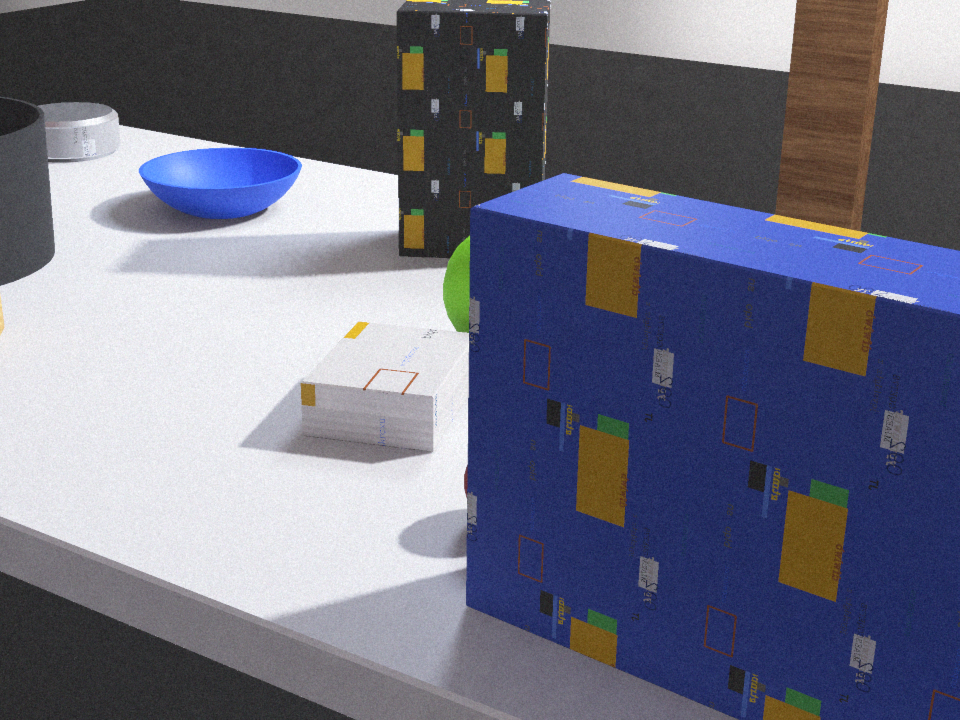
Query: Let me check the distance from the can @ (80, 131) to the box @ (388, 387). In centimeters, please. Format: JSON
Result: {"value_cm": 60.9}
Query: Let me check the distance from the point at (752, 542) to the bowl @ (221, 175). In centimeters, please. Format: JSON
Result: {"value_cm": 72.8}
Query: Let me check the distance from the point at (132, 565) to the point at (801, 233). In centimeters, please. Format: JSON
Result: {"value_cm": 30.5}
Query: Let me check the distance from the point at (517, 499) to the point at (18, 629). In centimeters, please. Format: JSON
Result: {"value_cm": 137.3}
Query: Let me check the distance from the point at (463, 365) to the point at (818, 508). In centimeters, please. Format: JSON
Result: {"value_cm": 30.5}
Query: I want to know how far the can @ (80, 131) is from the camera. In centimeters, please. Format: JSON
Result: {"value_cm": 116.7}
